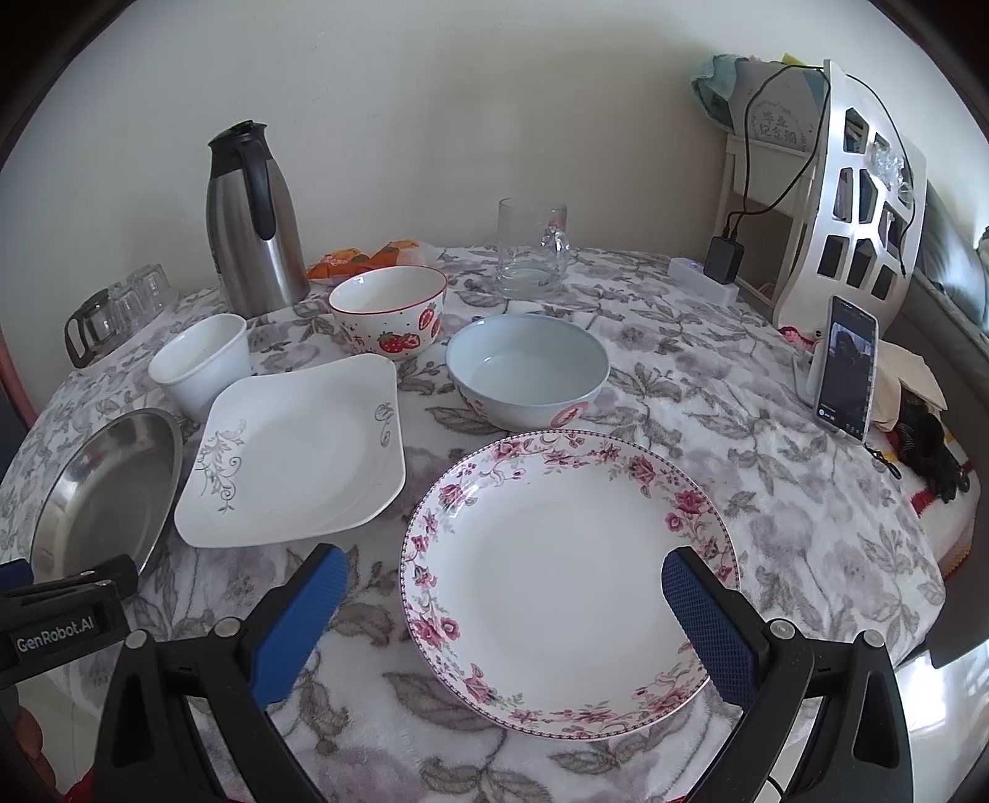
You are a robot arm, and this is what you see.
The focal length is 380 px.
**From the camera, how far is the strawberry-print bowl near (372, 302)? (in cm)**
36.4 cm.

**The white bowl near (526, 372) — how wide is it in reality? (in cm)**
10.9 cm.

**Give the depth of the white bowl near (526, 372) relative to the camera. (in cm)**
28.9 cm.

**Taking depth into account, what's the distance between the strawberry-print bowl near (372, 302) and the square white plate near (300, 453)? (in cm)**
19.0 cm.

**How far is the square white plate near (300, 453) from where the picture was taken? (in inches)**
9.9 in.

